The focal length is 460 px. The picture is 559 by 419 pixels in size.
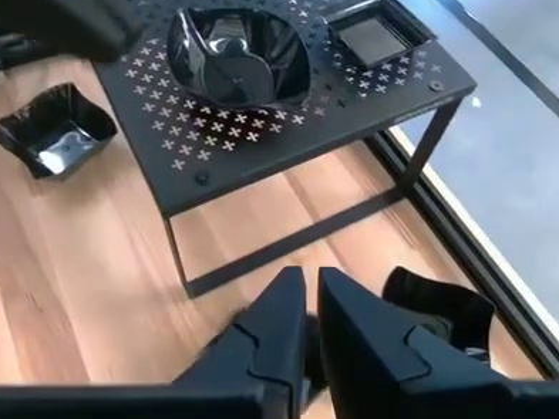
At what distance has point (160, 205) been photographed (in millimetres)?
248

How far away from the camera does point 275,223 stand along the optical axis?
42.0 centimetres

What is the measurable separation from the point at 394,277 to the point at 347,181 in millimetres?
117

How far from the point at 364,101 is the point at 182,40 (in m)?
0.119

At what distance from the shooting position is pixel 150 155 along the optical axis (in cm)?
26.2

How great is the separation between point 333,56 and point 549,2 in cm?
225.9

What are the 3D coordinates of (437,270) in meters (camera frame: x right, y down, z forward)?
(0.139, 0.054, 0.410)

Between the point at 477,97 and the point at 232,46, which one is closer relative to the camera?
the point at 232,46

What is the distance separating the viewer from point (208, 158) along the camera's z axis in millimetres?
264

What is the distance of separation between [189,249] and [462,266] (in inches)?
9.44

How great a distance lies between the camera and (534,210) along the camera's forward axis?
1.497 meters

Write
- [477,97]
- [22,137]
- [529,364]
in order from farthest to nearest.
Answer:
1. [477,97]
2. [22,137]
3. [529,364]

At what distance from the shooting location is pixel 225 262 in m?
0.397

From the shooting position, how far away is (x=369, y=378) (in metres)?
0.069

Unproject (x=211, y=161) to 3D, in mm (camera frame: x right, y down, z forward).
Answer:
(-39, -28, 264)

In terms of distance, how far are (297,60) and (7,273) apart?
0.953 feet

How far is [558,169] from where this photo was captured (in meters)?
1.594

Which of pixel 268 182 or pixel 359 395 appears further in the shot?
pixel 268 182

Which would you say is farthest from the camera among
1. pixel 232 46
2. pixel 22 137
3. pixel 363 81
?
pixel 22 137

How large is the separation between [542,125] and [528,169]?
0.754ft

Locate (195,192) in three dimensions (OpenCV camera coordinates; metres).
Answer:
(-0.046, -0.009, 0.253)

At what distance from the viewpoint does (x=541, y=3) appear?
2.051m
